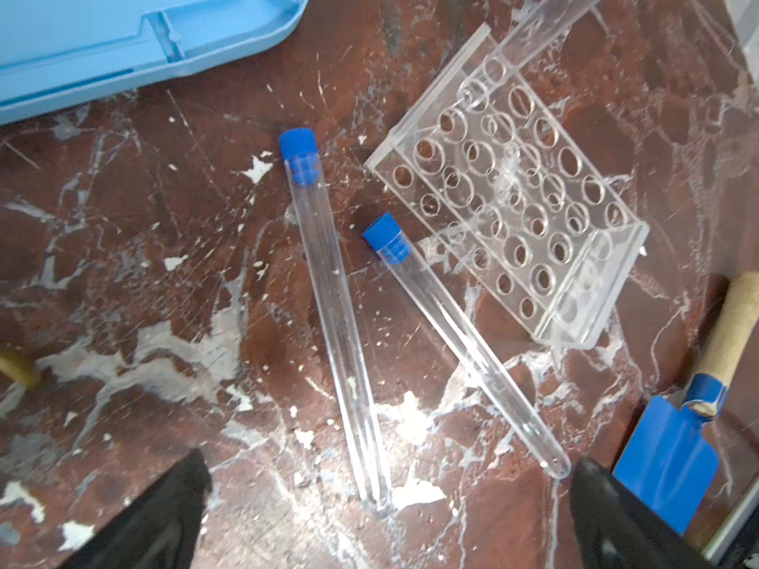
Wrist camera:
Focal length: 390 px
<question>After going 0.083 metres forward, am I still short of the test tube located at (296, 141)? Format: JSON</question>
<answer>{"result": true}</answer>
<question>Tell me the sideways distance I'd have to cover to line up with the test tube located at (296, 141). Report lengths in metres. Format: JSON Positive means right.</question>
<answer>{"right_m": -0.036}</answer>
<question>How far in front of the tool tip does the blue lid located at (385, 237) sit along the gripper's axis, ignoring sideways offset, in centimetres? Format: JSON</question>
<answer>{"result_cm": 10.1}</answer>
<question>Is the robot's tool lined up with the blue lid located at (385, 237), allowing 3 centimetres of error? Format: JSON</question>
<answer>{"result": true}</answer>
